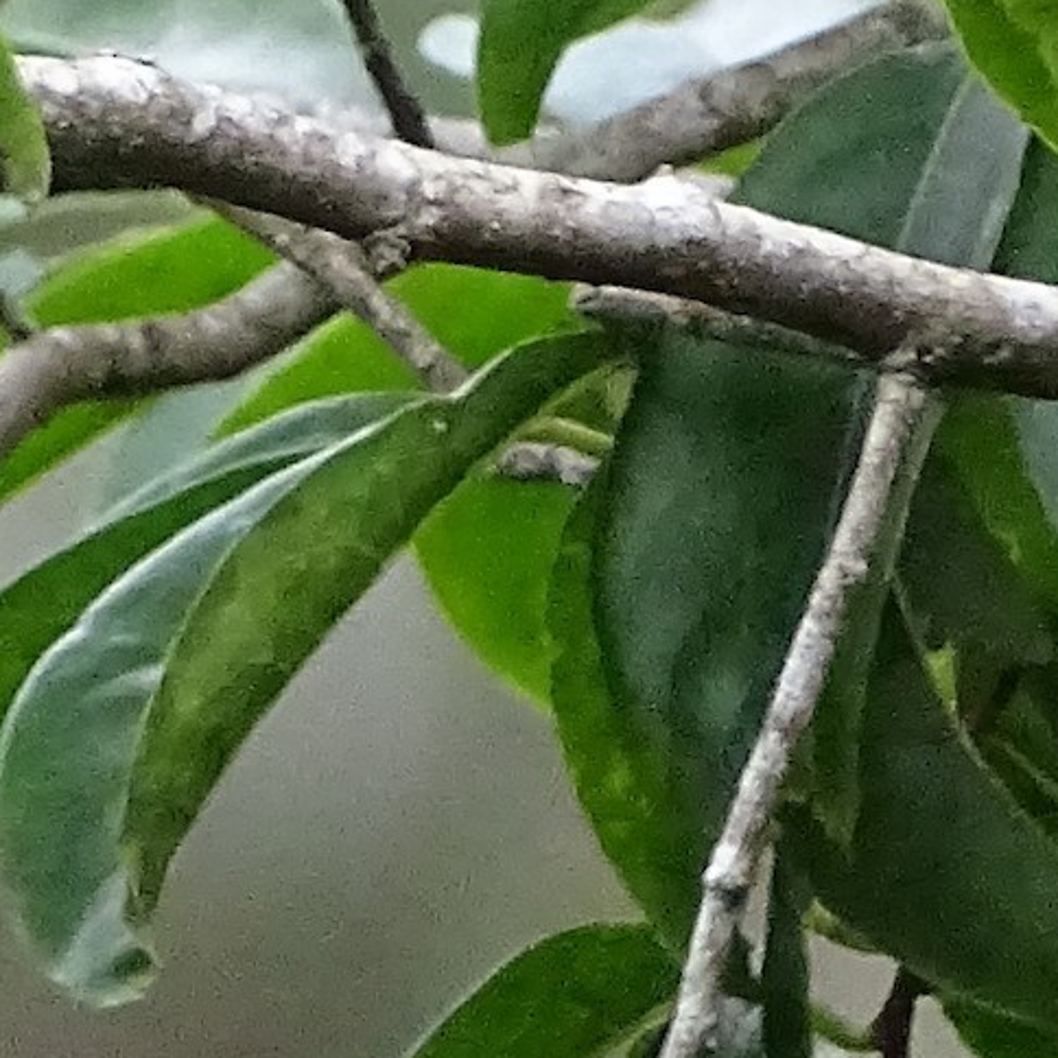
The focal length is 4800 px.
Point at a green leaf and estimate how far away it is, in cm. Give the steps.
Location: (777, 438)
Edges: (698, 847), (919, 51)
Size in pixels = √((919 − 698)² + (847 − 51)²) = 826 px
Physical size ≈ 6.8 cm
Depth = focal length × physical size ÷ size in pixels = 4800 × 6.8 ÷ 826 = 39.5 cm
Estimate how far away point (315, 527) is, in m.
0.392
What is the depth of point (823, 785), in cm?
39.4
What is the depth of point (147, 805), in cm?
39.0
